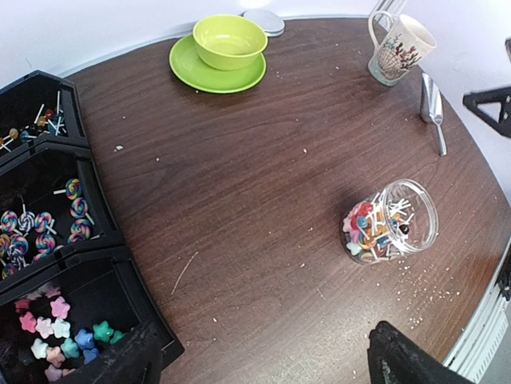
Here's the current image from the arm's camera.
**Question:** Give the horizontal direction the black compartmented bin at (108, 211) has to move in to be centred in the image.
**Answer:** right

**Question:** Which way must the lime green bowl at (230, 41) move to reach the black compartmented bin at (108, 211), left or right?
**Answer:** left

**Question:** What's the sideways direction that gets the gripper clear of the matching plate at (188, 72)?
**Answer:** right

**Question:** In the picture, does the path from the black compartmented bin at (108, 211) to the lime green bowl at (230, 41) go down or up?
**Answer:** up

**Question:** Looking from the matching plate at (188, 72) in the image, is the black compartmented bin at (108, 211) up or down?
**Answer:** down

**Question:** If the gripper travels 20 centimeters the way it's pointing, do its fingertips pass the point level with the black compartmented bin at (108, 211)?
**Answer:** yes

